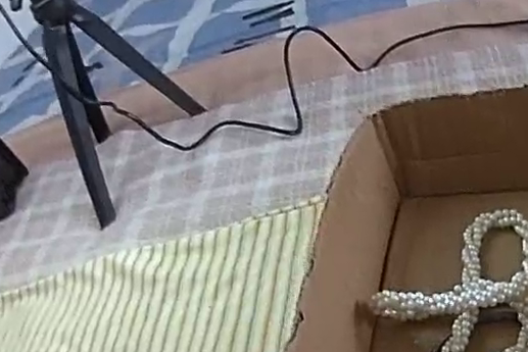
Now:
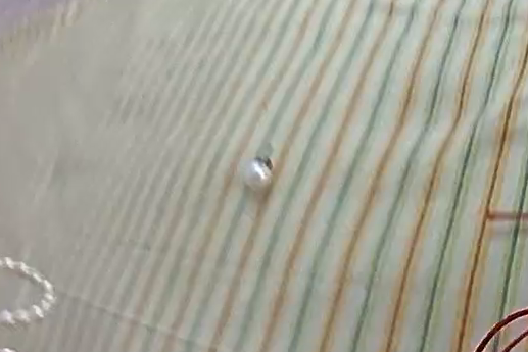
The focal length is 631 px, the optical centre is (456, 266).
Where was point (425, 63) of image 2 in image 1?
out of view
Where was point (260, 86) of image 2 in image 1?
out of view
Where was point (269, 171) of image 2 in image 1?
out of view
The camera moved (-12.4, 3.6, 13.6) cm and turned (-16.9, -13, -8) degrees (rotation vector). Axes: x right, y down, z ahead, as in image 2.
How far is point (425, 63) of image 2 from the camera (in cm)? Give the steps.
Same point in image 1: out of view, so can't triangulate
Depth by eye ≈ 20.1 cm
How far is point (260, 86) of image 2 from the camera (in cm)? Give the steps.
Same point in image 1: out of view, so can't triangulate
Depth by eye ≈ 22.0 cm
